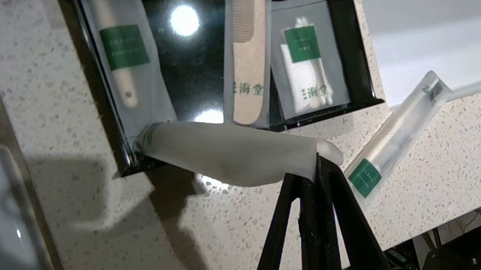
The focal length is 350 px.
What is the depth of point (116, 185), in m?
0.268
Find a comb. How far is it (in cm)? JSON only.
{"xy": [249, 24], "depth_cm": 28.2}
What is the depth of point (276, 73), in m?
0.295
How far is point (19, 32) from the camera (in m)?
0.245
